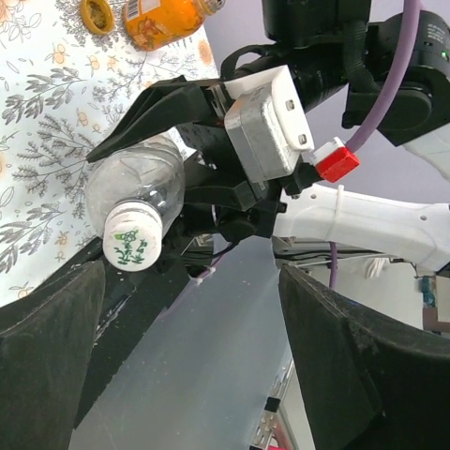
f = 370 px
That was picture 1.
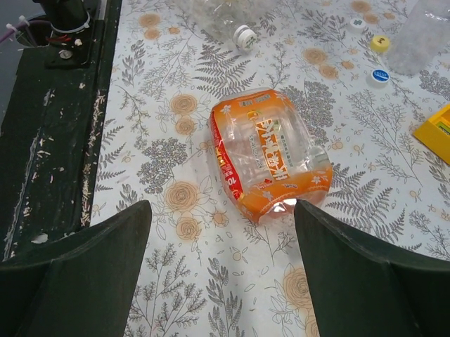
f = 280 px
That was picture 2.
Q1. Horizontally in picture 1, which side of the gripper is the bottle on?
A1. left

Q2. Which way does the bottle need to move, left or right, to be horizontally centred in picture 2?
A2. left

